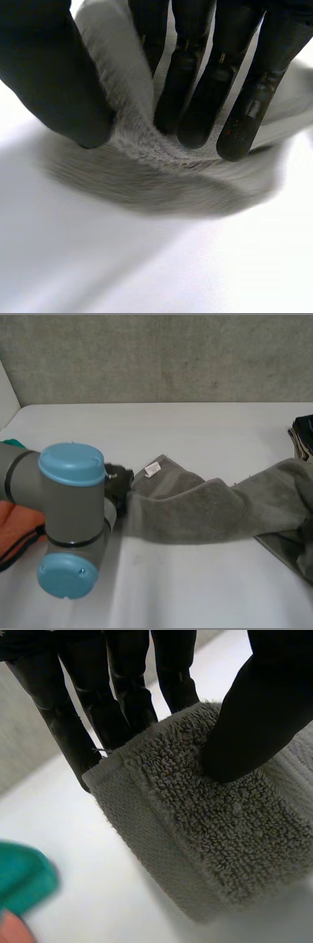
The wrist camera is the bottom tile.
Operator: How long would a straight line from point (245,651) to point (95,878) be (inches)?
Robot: 18.4in
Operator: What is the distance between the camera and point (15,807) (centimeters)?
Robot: 50.5cm
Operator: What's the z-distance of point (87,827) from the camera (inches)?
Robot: 12.0in
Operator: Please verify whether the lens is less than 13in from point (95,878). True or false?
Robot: True
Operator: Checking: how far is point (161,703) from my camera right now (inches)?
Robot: 19.8in
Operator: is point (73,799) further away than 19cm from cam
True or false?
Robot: True
